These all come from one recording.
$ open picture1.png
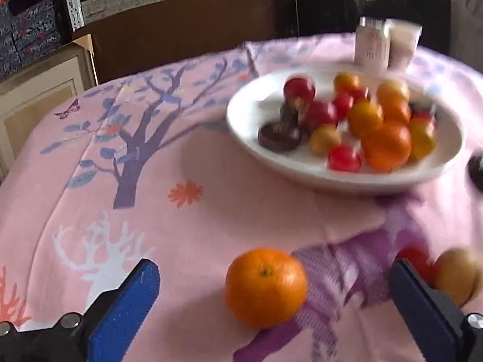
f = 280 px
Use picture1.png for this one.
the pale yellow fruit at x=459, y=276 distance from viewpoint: 13.8 centimetres
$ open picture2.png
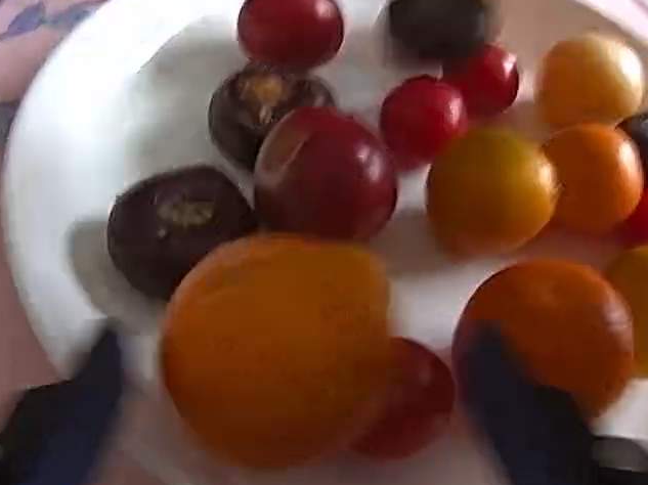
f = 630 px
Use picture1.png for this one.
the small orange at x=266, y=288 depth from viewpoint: 13.4 centimetres
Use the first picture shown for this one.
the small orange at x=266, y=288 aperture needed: 4.5 centimetres
